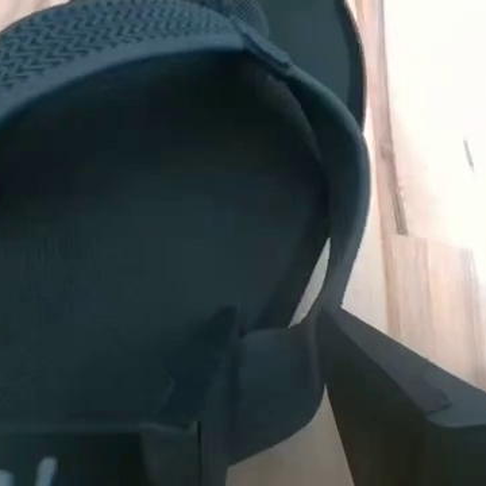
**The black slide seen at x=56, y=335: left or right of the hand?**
Left.

